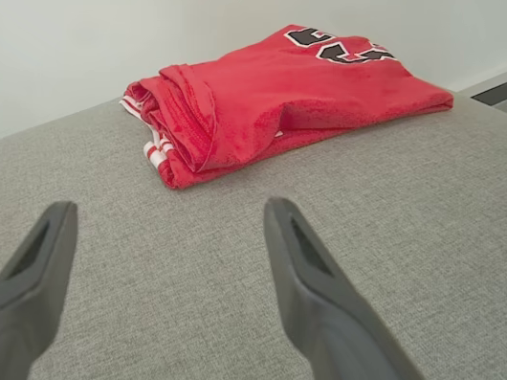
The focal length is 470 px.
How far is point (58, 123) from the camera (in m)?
0.455
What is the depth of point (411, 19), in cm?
75.8
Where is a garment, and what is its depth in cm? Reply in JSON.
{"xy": [307, 85], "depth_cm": 31.6}
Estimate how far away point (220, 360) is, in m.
0.201
